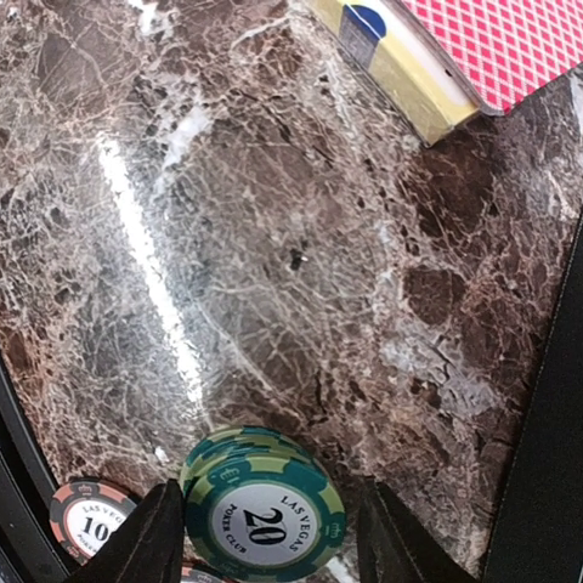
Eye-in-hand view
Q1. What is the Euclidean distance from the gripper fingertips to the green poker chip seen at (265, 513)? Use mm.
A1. 8 mm

